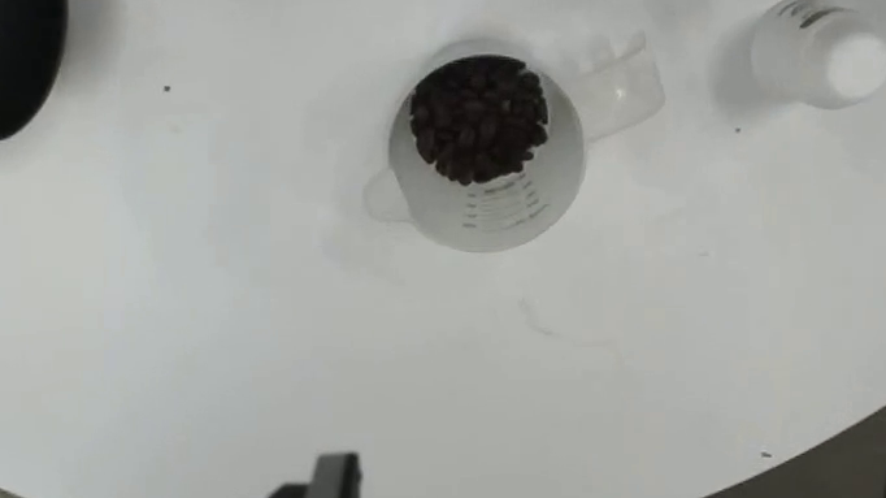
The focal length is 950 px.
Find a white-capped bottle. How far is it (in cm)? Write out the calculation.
Position in the image: (820, 53)
Edges: (809, 103), (833, 4)
Size in pixels = √((833 - 809)² + (103 - 4)²) = 102 px
True size ≈ 4.5 cm
Depth = focal length · true size / size in pixels = 950 · 4.5 / 102 = 41.9 cm
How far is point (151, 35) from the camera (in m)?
0.451
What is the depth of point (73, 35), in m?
0.453
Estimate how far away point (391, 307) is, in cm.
50.5
